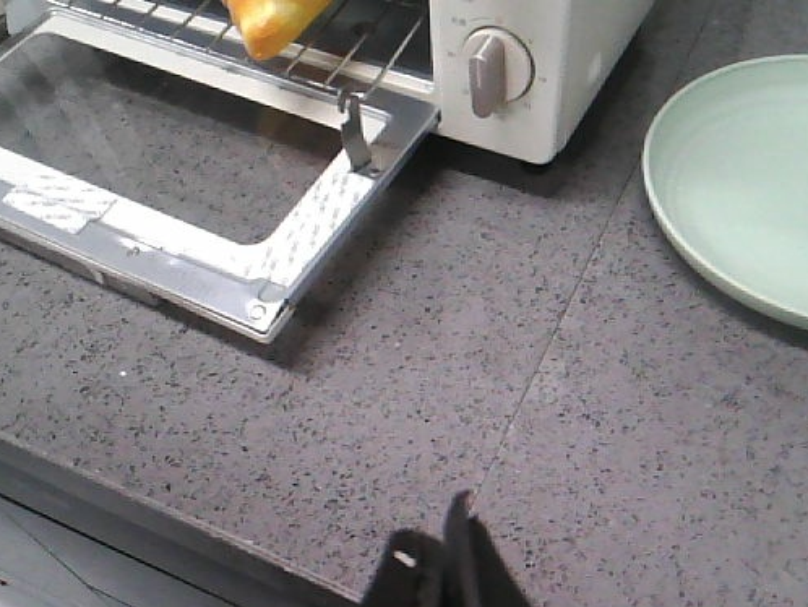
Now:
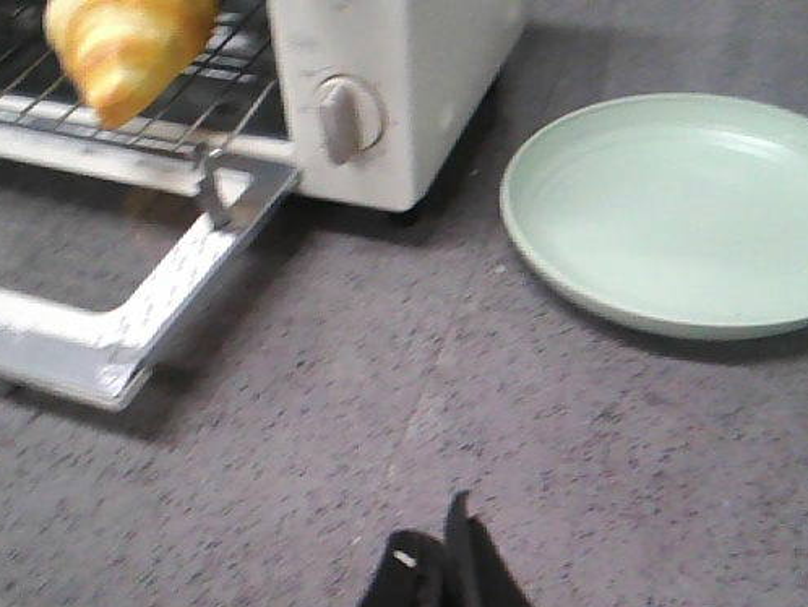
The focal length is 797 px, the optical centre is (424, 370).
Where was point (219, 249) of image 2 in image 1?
[360, 191]
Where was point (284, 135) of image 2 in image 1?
[428, 73]
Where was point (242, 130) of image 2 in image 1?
[389, 68]
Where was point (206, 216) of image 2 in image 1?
[346, 153]
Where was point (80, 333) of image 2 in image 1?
[229, 263]
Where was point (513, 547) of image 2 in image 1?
[623, 521]
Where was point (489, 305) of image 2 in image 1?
[617, 269]
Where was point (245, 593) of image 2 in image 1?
[374, 525]
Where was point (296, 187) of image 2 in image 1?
[434, 128]
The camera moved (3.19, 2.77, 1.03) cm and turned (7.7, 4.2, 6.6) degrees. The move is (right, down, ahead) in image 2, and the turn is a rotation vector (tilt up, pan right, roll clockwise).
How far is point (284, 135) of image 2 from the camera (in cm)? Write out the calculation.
In image 1: (428, 73)
Lens distortion: small
With the camera's turn undone = (428, 73) rotated by (-7.7, -4.2, -6.6) degrees = (344, 194)
Disparity in x = 344 − 284 = 60 px
Pixels from centre = 344 − 424 = -80 px
Depth = (focal length × move right − pixels from centre × move ahead) / disparity = (797 × 3.19 − (-80) × 1.03) / 60 = (2542.43 − (-82.4)) / 60 = 2624.83 / 60 = 43.7 cm
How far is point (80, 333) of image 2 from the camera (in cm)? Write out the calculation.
In image 1: (229, 263)
Lens distortion: small
With the camera's turn undone = (229, 263) rotated by (-7.7, -4.2, -6.6) degrees = (162, 396)
Disparity in x = 162 − 80 = 82 px
Pixels from centre = 162 − 424 = -262 px
Depth = (focal length × move right − pixels from centre × move ahead) / disparity = (797 × 3.19 − (-262) × 1.03) / 82 = (2542.43 − (-269.86)) / 82 = 2812.29 / 82 = 34.3 cm
